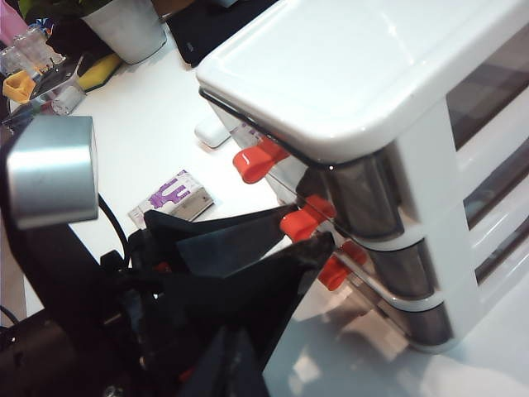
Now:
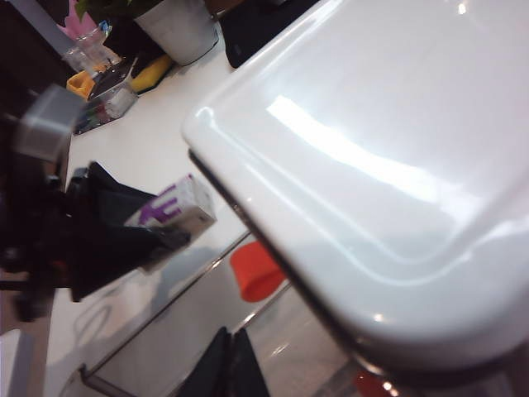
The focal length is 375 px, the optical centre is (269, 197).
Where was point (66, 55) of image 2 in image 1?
[1, 56]
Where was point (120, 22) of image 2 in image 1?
[65, 21]
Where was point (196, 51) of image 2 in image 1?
[145, 50]
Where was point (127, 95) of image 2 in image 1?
[75, 92]
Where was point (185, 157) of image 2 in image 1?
[148, 143]
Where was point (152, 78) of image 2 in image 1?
[100, 76]
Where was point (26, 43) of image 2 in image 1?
out of view
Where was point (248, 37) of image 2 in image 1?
[199, 36]
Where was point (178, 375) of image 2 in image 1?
hidden
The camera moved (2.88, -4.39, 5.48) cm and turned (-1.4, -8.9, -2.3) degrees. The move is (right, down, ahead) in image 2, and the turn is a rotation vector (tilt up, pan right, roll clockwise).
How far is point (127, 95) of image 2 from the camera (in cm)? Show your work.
In image 1: (75, 92)
Lens distortion: small
Without the rotation = (75, 92) rotated by (1.4, 8.9, 2.3) degrees = (147, 83)
Disparity in x = 147 − 127 = 20 px
Pixels from centre = 147 − 269 = -122 px
Depth = (focal length × move right − pixels from centre × move ahead) / disparity = (375 × 2.88 − (-122) × 5.48) / 20 = (1080 − (-668.56)) / 20 = 1748.56 / 20 = 87.4 cm
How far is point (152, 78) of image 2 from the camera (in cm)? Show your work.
In image 1: (100, 76)
Lens distortion: small
Without the rotation = (100, 76) rotated by (1.4, 8.9, 2.3) degrees = (170, 67)
Disparity in x = 170 − 152 = 18 px
Pixels from centre = 170 − 269 = -99 px
Depth = (focal length × move right − pixels from centre × move ahead) / disparity = (375 × 2.88 − (-99) × 5.48) / 18 = (1080 − (-542.52)) / 18 = 1622.52 / 18 = 90.1 cm
